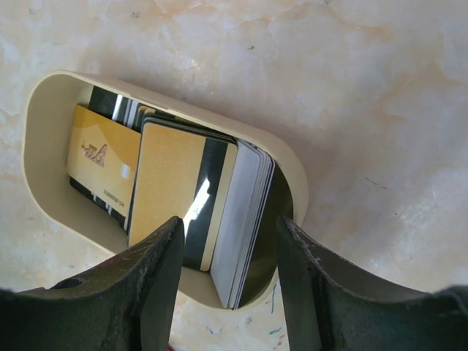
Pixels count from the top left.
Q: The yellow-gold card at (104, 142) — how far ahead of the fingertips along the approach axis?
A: That'd be 0.072 m.
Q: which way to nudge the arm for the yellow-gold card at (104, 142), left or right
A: Left, no doubt.
